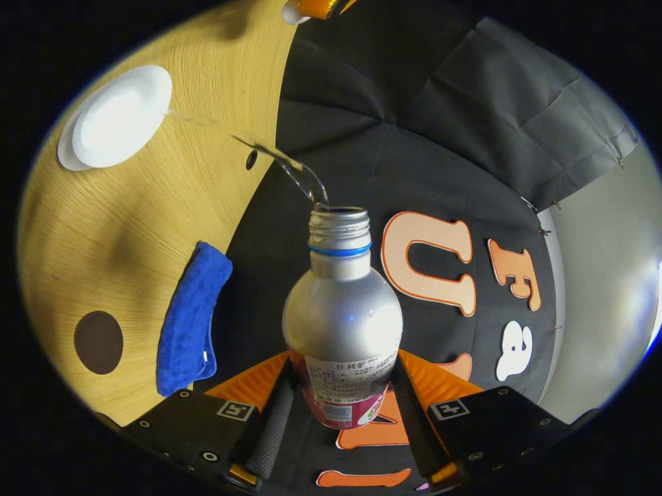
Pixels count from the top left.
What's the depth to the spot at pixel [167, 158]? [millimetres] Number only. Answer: 218
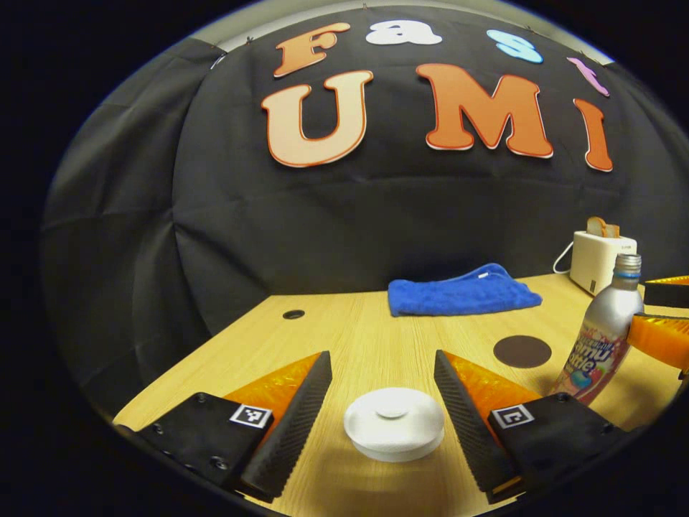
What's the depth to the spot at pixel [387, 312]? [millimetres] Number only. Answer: 501
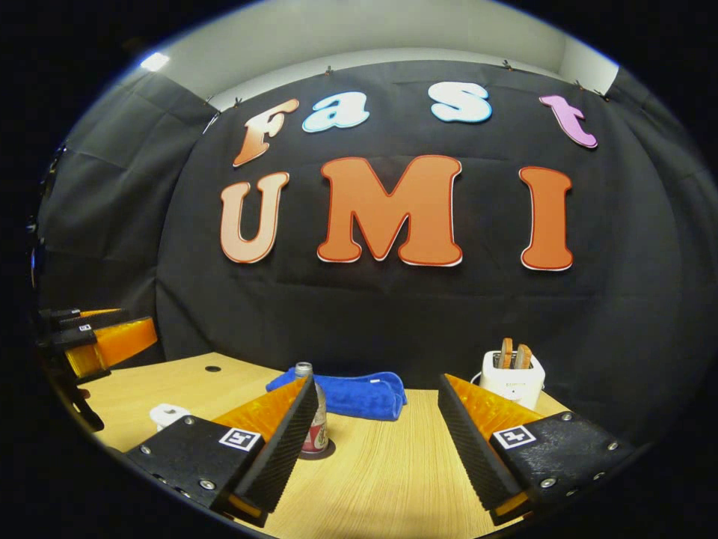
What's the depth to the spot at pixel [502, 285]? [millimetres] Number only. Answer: 480
